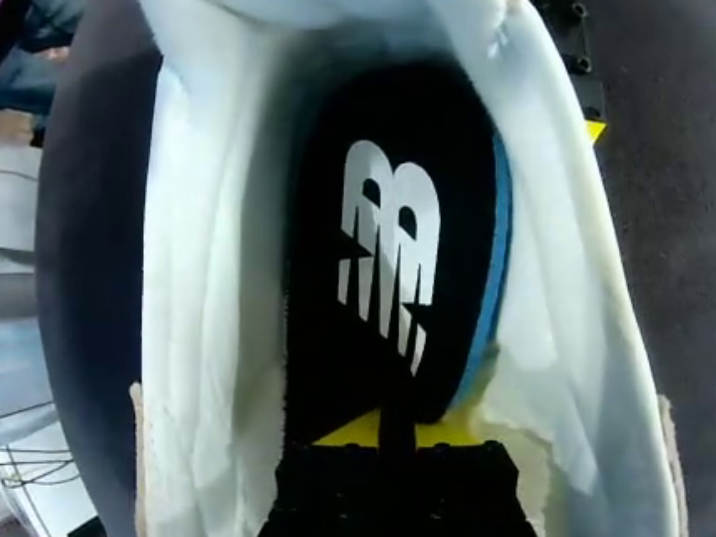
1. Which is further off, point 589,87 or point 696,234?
Point 696,234
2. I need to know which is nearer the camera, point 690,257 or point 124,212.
Point 690,257
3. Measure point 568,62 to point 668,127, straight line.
0.081 meters
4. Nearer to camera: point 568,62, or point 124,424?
Point 568,62
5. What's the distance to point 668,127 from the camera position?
0.099 meters
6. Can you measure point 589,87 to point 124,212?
0.228 meters
